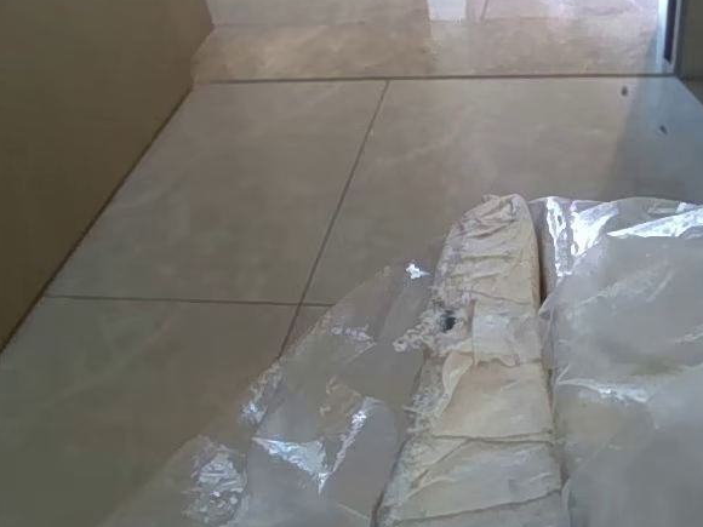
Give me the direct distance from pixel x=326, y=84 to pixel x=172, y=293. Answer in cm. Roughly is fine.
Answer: Roughly 59 cm.
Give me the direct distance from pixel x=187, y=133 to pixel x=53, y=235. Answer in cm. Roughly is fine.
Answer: Roughly 36 cm.
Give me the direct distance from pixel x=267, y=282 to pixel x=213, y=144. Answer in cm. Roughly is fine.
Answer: Roughly 41 cm.
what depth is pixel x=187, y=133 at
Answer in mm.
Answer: 1502 mm or so.
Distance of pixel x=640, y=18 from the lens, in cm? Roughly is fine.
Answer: Looks like 156 cm.
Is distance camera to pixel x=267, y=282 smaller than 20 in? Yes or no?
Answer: No
